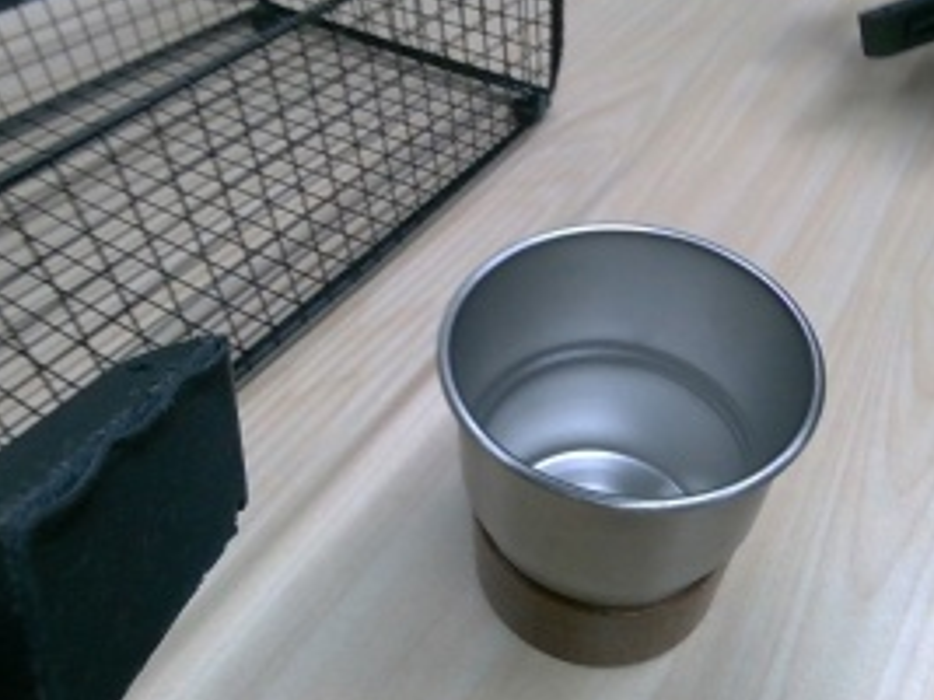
The small steel cup seen at [631, 358] is roughly 7.4 cm across.
From the viewpoint of this photo, the small steel cup seen at [631, 358] is 21.1 cm away.
